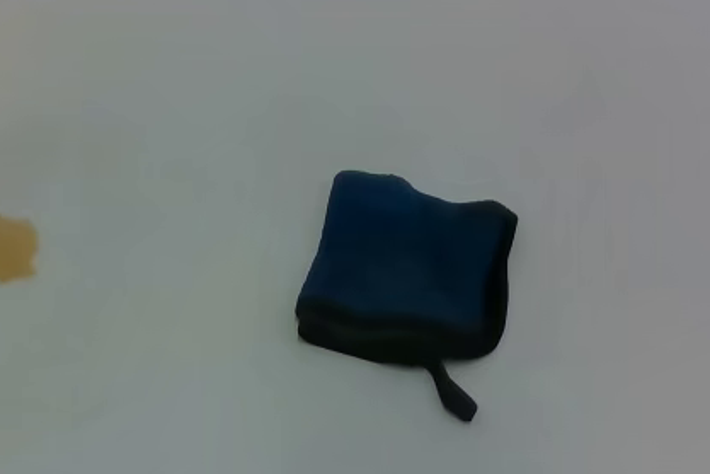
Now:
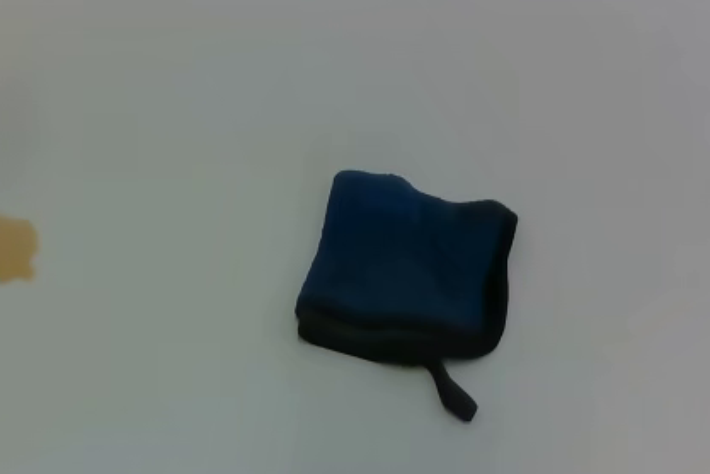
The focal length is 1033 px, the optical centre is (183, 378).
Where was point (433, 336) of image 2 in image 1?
[432, 337]
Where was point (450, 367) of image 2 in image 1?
[449, 367]
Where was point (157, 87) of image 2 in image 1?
[158, 88]
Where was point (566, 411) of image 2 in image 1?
[565, 411]
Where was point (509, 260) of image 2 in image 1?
[510, 260]
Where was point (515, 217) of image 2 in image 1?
[515, 217]
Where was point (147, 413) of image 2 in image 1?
[146, 413]
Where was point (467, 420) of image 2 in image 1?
[467, 419]
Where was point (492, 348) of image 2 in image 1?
[492, 348]
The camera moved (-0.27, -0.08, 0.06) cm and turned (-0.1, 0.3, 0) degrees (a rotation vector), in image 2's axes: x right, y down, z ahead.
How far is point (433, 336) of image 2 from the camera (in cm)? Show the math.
Same point in image 1: (432, 337)
Lens distortion: small
Without the rotation = (432, 337) rotated by (0.1, -0.3, 0) degrees = (426, 335)
Disparity in x = 426 - 433 = -7 px, too small to triangulate
Depth ≈ 52.6 cm
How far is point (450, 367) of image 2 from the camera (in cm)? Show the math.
Same point in image 1: (449, 367)
Lens distortion: small
Without the rotation = (449, 367) rotated by (0.1, -0.3, 0) degrees = (443, 365)
Disparity in x = 443 - 450 = -7 px, too small to triangulate
Depth ≈ 53.4 cm
